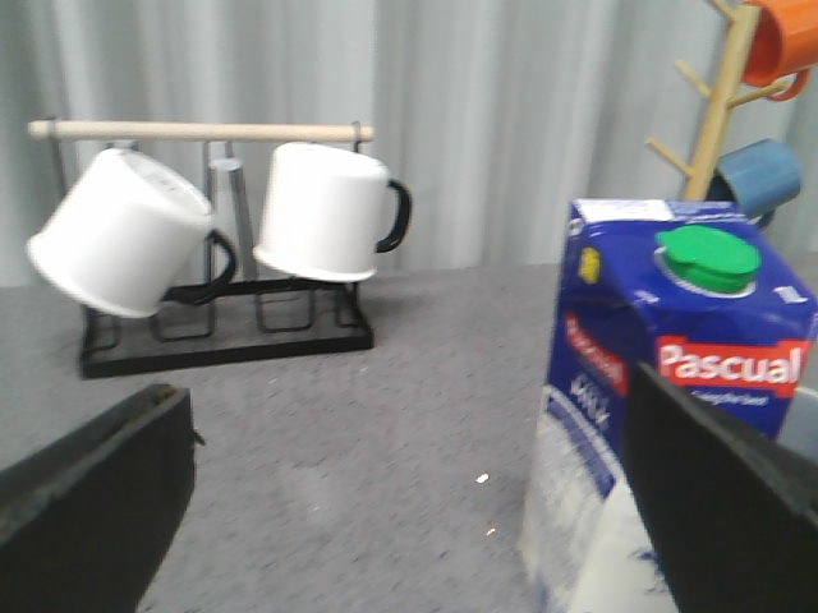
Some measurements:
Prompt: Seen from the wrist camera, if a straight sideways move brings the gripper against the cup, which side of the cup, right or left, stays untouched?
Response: left

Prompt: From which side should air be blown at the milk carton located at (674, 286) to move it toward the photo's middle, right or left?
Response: right

